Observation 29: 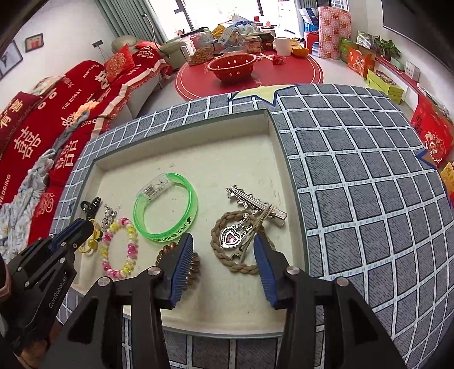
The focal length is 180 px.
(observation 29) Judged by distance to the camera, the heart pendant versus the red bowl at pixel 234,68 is closer.
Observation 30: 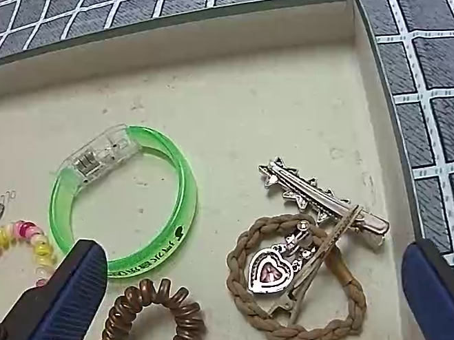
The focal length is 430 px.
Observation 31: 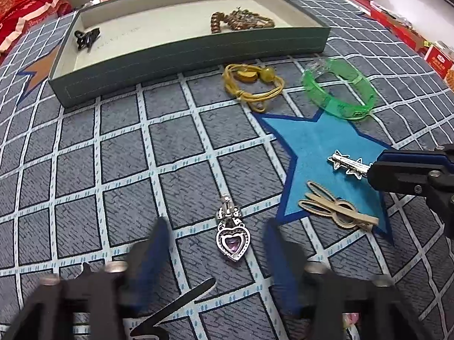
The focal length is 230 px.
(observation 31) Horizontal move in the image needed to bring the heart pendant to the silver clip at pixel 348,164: right.
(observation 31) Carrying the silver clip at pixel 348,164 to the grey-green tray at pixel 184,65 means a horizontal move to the left in the frame.
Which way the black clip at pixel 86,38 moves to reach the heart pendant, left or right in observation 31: right.
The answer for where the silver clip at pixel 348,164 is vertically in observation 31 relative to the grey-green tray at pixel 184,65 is down.
